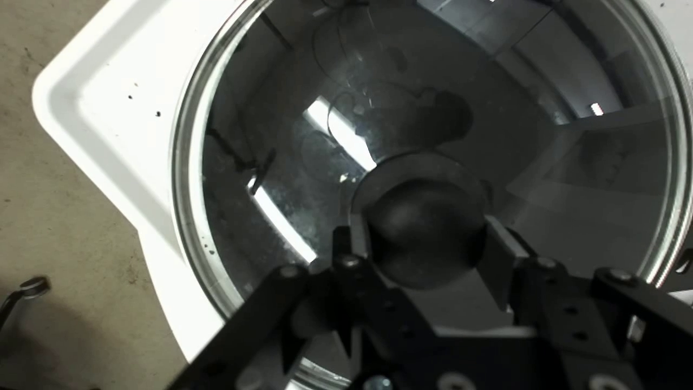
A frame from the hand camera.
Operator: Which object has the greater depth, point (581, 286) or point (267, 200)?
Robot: point (267, 200)
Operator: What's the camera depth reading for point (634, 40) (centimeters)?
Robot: ~18.9 cm
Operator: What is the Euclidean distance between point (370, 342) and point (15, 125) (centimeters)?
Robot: ~146.5 cm
